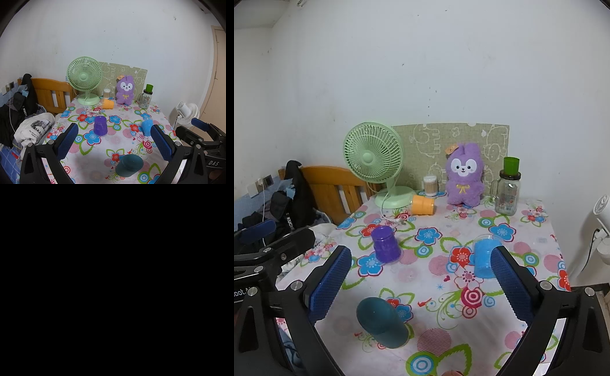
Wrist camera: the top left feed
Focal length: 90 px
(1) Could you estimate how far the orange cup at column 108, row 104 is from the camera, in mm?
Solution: 549 mm
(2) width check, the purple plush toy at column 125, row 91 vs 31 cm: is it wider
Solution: no
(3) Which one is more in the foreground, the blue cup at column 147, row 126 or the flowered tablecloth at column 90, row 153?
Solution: the flowered tablecloth
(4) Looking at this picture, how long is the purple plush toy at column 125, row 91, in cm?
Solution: 21.6 cm
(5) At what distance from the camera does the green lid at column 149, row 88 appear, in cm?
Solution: 57.7 cm
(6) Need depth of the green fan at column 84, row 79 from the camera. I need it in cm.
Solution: 45.8 cm
